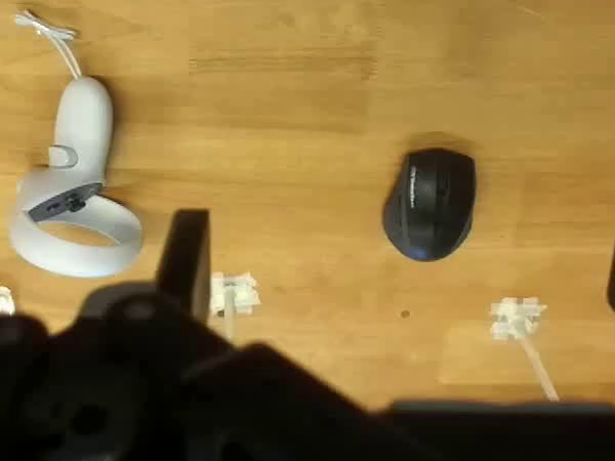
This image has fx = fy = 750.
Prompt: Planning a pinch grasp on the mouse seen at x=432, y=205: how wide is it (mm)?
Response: Somewhere near 67 millimeters.

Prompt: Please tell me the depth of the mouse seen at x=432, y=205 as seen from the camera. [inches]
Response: Close to 22.4 inches.

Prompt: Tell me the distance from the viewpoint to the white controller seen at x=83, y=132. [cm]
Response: 53.6 centimeters from the camera.

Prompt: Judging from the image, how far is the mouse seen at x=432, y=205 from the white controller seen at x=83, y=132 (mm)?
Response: Somewhere around 263 millimeters.

